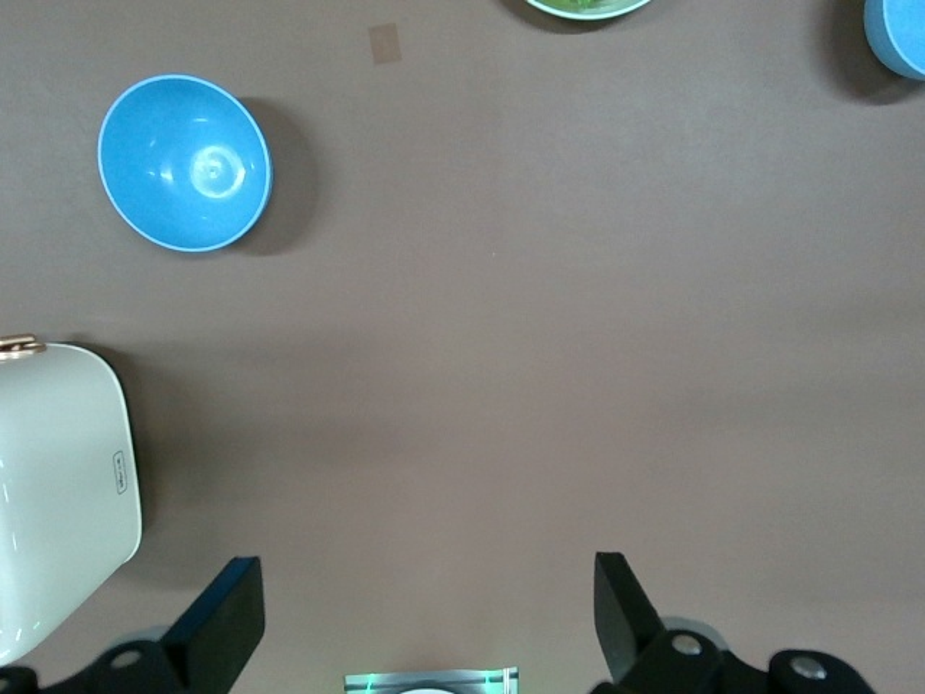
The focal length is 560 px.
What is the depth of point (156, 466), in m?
0.555
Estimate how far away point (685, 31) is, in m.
0.477
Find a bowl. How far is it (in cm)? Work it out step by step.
Location: (184, 152)
Opposite edges: (185, 75), (185, 250)
Apparent size = 250 - 75 = 175 px
Actual size ≈ 13.5 cm
Depth = focal length · actual size / apparent size = 560 · 13.5 / 175 = 43.2 cm
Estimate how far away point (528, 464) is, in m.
0.566
